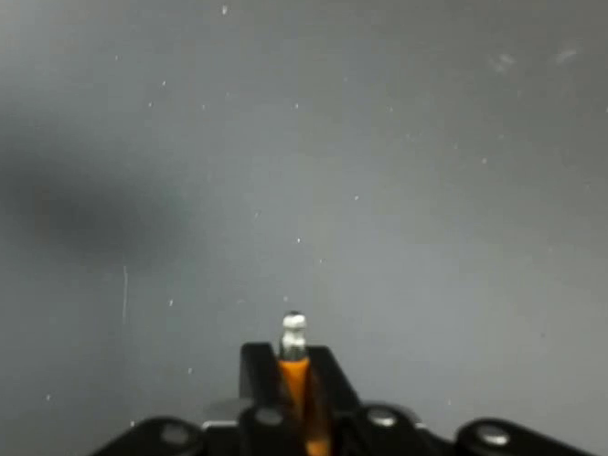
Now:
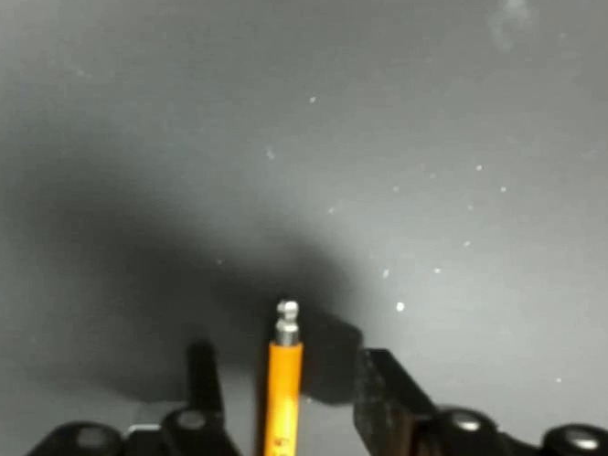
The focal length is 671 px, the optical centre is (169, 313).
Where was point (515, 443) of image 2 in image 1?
on the gripper
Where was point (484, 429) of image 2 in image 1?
on the gripper
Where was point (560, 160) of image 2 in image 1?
out of view
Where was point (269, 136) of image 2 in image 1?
out of view
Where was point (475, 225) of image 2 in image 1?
out of view
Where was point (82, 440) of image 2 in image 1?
on the gripper
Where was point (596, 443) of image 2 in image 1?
on the gripper
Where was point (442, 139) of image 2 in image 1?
out of view
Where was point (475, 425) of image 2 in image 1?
on the gripper
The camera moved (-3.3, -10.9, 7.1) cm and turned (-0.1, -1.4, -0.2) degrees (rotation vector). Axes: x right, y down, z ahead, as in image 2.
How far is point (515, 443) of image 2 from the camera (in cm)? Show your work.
Match in image 1: it moves with the camera, so can't triangulate
Depth by eye ≈ 13.0 cm
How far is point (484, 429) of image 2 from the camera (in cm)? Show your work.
Match in image 1: it moves with the camera, so can't triangulate
Depth by eye ≈ 12.4 cm
